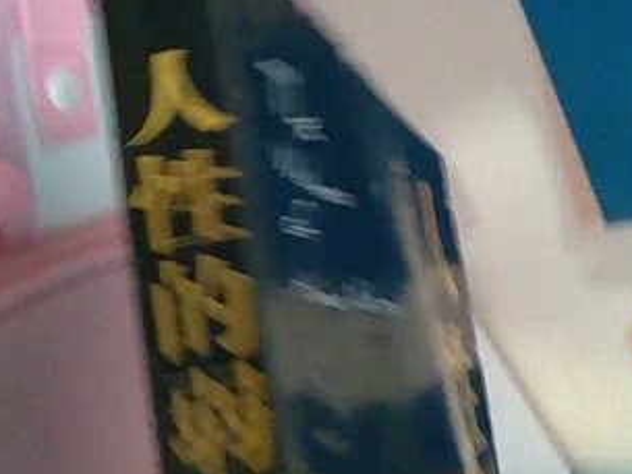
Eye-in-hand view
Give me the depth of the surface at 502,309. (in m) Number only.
0.654

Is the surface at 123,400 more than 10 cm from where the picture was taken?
yes

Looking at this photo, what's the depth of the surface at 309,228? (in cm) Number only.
10.0

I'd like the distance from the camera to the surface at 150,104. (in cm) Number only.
8.6

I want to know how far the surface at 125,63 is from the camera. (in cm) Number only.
8.7

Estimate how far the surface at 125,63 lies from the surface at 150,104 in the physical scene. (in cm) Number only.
0.5

